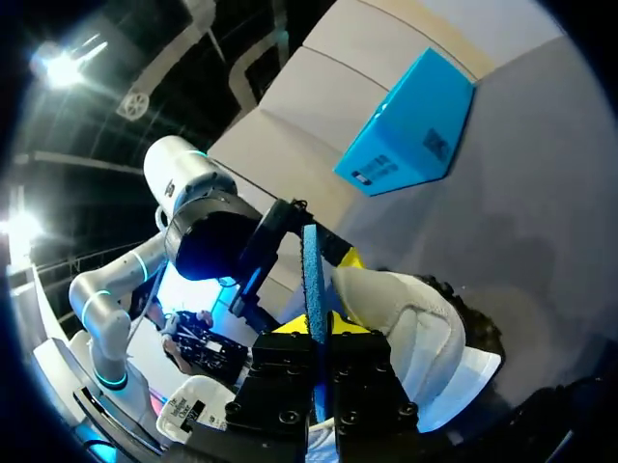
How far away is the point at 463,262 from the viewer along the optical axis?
16.4 centimetres

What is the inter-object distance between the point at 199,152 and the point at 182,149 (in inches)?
1.18

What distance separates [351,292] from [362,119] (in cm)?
192.8

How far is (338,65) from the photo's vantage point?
140.1cm

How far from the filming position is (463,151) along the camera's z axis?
0.803ft

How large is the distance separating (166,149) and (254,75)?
6.403 metres

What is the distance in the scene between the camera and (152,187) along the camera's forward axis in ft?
0.675

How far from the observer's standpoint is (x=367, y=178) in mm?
490

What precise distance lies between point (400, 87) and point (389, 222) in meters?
0.256

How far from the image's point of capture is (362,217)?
57.1 cm

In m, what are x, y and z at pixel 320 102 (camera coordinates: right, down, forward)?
(-0.020, -1.255, 1.598)

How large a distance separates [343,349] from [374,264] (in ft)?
0.947

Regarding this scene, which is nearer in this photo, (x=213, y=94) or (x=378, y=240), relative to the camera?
(x=378, y=240)

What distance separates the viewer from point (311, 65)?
1.423 meters

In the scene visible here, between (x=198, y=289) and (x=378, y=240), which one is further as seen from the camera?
(x=198, y=289)

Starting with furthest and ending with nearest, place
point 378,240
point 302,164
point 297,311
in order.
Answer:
point 302,164 > point 297,311 > point 378,240

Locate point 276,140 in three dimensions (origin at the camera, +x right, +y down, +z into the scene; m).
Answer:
(-0.404, -0.860, 1.627)

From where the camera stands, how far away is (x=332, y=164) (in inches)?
68.56

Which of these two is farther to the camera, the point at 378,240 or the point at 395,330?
the point at 378,240

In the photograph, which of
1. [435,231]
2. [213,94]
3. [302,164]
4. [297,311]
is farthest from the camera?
[213,94]

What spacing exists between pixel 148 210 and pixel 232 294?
158.84 inches

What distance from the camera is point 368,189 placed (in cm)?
55.9

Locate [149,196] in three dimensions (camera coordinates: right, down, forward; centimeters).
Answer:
(-403.0, -95.5, 338.9)
